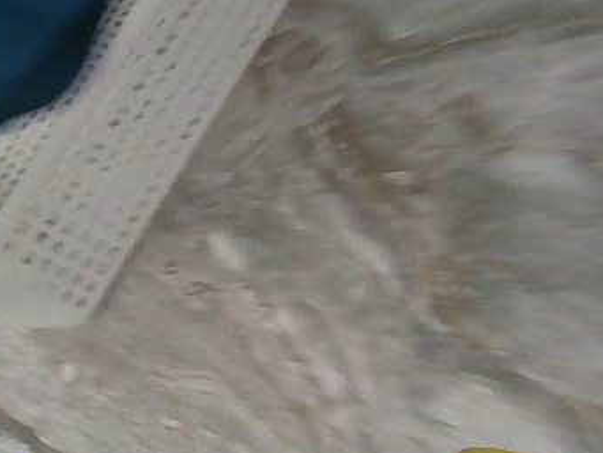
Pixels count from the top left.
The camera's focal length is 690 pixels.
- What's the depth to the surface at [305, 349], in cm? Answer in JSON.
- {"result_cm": 30.9}
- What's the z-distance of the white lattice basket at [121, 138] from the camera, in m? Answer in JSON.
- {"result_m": 0.332}
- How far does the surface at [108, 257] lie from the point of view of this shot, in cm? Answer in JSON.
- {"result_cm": 37.1}
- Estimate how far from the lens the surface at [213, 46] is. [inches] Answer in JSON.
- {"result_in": 14.4}
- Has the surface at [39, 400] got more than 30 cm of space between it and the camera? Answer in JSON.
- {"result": true}
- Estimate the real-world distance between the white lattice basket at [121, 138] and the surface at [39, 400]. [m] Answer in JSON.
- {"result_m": 0.157}
